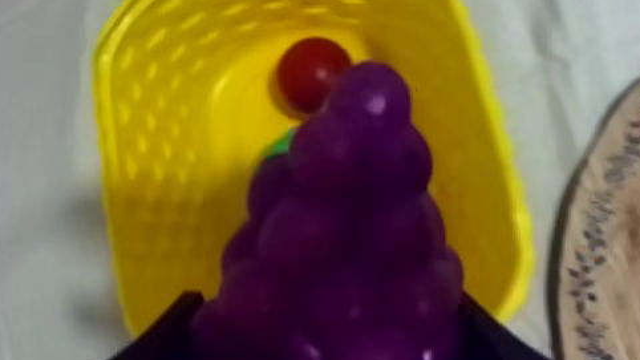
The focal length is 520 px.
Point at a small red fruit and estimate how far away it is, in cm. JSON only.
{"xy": [312, 72], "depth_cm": 31.0}
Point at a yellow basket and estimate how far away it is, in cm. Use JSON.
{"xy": [170, 121], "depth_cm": 32.3}
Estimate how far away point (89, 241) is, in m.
0.377
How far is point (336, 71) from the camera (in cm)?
31.1
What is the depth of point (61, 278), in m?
0.379
